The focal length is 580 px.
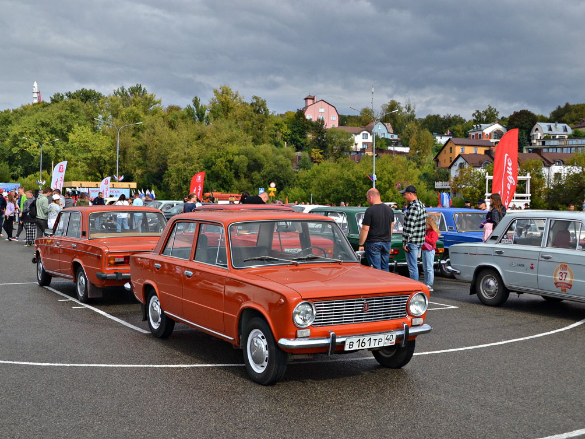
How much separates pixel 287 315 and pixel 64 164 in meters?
24.4

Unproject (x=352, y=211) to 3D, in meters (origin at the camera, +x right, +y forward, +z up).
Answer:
(1.38, 13.29, 0.17)

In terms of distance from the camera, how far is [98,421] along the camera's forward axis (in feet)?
15.3

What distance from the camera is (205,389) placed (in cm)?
551

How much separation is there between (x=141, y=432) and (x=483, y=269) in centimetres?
766

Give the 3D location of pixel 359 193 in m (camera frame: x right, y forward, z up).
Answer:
(5.94, 51.26, 2.26)

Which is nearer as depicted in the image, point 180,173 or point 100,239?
point 100,239

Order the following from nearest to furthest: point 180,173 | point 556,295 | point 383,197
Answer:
point 556,295, point 383,197, point 180,173

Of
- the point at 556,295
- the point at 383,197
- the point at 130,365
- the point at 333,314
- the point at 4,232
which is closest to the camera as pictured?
the point at 333,314

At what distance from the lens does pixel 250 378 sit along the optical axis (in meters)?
5.79

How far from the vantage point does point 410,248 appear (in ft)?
34.9

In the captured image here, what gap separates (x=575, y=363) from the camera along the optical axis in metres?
6.53

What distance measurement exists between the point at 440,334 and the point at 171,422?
4420 millimetres

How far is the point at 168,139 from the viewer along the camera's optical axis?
73.9 m

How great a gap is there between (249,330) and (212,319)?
0.71 m

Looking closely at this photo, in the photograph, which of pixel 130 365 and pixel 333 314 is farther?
pixel 130 365

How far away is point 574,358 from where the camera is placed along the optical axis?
6732mm

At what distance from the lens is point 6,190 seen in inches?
2299

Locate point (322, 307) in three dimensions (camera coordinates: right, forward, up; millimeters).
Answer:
(271, 5249, -795)

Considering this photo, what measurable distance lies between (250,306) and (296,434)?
142 cm

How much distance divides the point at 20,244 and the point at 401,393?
67.7 ft

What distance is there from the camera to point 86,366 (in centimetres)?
626

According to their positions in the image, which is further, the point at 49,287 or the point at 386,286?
the point at 49,287
